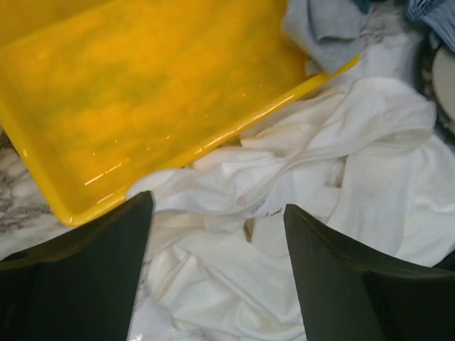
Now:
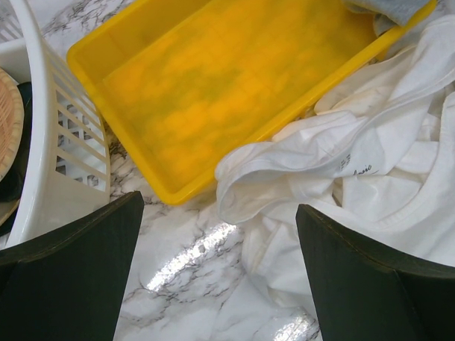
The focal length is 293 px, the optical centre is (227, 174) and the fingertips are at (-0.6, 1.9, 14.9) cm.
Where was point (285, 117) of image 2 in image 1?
[209, 143]
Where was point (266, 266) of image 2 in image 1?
[171, 297]
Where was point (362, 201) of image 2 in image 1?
[268, 239]
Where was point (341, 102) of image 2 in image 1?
[266, 132]
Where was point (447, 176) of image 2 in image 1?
[342, 223]
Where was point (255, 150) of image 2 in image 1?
[173, 178]
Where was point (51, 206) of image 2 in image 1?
out of view
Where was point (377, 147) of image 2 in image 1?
[290, 190]
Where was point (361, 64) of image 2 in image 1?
[288, 101]
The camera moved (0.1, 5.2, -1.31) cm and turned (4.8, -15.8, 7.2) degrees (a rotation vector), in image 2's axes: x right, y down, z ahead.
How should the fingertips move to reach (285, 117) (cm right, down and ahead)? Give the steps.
In image 1: (209, 143)
Lens distortion: small
Without the rotation = (209, 143) rotated by (-4.8, 15.8, -7.2) degrees = (288, 165)
Shift in y = 165 - 117 = 48 px
Pixels from centre = 165 - 174 = -9 px
Depth = (focal length * move down - pixels from centre * move ahead) / shift = (293 * 5.2 - (-9) * (-1.31)) / 48 = (1523.6 - 11.79) / 48 = 1511.81 / 48 = 31.5 cm
Right of the camera = (x - centre x) * depth / focal length = (285 - 227) * 31.5 / 293 = 6.2 cm
Down from the camera = (y - centre y) * depth / focal length = (117 - 174) * 31.5 / 293 = -6.1 cm
Offset = (right, down, depth) - fingertips = (6.2, -6.1, 31.5) - (-0.6, 1.9, 14.9) = (6.8, -8.0, 16.6) cm
Would closing now pinch that exact spot? no
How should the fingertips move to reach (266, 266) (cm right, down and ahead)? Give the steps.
In image 1: (171, 297)
Lens distortion: small
Without the rotation = (171, 297) rotated by (-4.8, 15.8, -7.2) degrees = (270, 327)
Shift in y = 327 - 266 = 61 px
Pixels from centre = 327 - 174 = 153 px
Depth = (focal length * move down - pixels from centre * move ahead) / shift = (293 * 5.2 - 153 * (-1.31)) / 61 = (1523.6 - (-200.43)) / 61 = 1724.03 / 61 = 28.3 cm
Right of the camera = (x - centre x) * depth / focal length = (266 - 227) * 28.3 / 293 = 3.8 cm
Down from the camera = (y - centre y) * depth / focal length = (266 - 174) * 28.3 / 293 = 8.9 cm
Offset = (right, down, depth) - fingertips = (3.8, 8.9, 28.3) - (-0.6, 1.9, 14.9) = (4.4, 7.0, 13.4) cm
Would closing now pinch that exact spot? no
